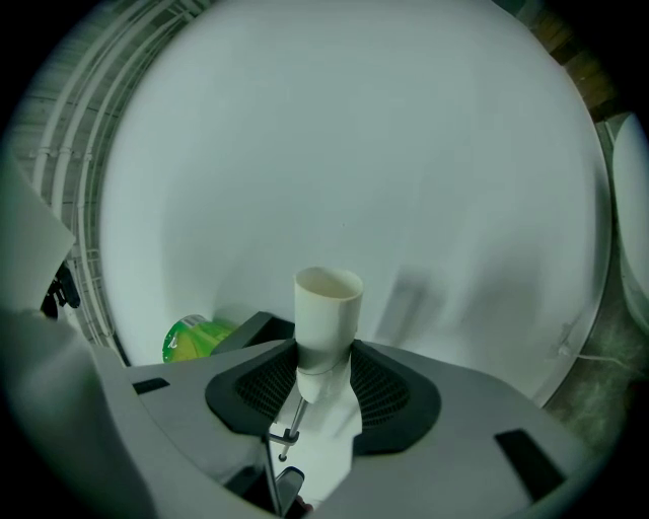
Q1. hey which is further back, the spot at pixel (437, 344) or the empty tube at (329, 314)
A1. spot at pixel (437, 344)

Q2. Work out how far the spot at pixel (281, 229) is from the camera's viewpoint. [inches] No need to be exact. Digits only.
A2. 6

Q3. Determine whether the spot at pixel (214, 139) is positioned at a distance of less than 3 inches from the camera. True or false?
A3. false

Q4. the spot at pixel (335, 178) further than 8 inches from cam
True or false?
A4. false

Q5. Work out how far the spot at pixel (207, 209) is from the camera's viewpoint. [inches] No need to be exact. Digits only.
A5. 7

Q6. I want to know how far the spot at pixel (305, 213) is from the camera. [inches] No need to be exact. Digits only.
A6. 6

